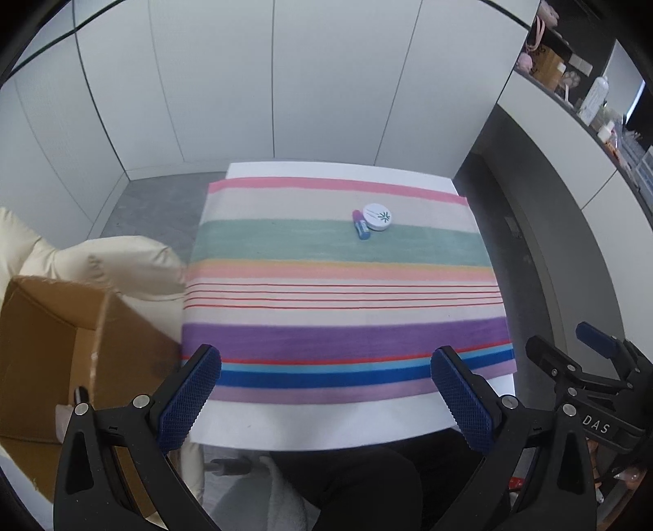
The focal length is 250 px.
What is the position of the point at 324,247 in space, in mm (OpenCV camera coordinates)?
(-1, -48, 418)

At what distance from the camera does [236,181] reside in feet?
1.547

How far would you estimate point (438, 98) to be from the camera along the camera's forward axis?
0.732 m

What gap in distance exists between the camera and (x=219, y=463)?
0.447 metres

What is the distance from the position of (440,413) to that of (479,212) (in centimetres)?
123.5

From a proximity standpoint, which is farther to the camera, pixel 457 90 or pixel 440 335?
pixel 457 90

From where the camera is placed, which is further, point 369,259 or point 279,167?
point 279,167

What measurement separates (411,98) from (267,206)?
0.779 metres

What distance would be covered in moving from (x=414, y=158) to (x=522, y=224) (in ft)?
2.766

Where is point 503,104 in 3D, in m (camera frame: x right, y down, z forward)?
(0.720, -0.692, 0.632)

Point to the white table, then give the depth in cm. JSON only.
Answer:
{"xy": [327, 425], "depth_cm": 29.6}

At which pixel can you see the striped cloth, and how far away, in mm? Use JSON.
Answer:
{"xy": [343, 286], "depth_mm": 390}

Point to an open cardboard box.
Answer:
[53,351]

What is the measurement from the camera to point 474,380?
0.077 metres

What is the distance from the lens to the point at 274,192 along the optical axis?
464mm

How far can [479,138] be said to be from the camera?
1378 millimetres

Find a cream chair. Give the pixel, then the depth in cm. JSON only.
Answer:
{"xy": [123, 262], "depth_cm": 31.0}

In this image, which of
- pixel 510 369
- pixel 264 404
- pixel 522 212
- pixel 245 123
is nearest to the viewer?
pixel 264 404

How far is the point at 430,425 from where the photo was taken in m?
0.303

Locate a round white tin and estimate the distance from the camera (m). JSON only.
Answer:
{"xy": [378, 217], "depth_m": 0.442}

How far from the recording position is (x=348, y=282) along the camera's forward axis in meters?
0.394

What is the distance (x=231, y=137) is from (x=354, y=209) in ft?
2.678
